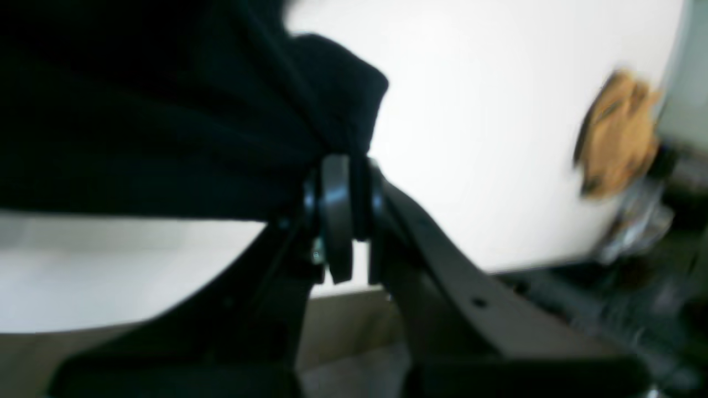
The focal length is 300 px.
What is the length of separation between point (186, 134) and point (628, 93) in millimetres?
527

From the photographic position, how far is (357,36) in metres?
0.206

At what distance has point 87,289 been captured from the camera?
0.591 ft

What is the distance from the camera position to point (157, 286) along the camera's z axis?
0.202 meters

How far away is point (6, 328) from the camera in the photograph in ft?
0.544

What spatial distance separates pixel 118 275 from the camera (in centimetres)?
18.6

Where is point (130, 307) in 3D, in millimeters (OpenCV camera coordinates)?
(-147, 71, 198)

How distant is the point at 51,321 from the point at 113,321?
30 millimetres

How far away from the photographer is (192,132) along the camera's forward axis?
158mm

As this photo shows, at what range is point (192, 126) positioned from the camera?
0.157 metres

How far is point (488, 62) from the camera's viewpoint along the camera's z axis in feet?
0.944

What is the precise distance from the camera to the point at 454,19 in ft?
0.794

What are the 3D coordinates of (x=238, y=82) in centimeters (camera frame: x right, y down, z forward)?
(-6.1, -6.2, 15.9)

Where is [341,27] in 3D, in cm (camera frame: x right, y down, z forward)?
(-0.9, -11.2, 19.7)

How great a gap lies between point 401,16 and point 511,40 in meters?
0.142

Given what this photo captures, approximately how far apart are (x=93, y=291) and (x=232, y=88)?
0.150m

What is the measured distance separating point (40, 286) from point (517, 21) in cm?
41.0

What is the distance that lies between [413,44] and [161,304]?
10.39 inches
